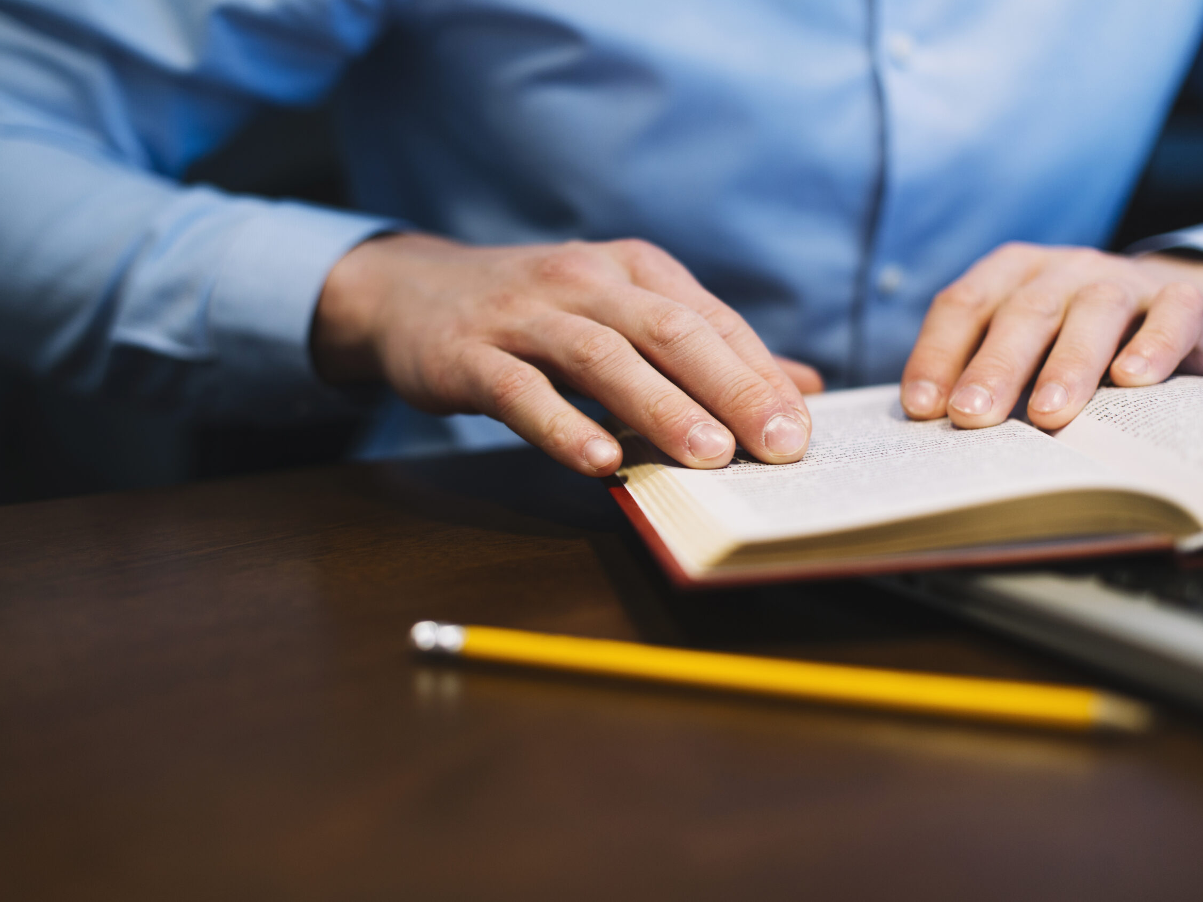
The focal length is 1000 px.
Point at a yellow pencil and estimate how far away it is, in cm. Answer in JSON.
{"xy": [797, 676], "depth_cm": 23.8}
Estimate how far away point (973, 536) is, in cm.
26.5
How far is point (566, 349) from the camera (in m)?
0.37
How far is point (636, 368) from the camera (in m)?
0.35
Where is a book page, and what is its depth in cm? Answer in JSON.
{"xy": [886, 471], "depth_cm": 30.1}
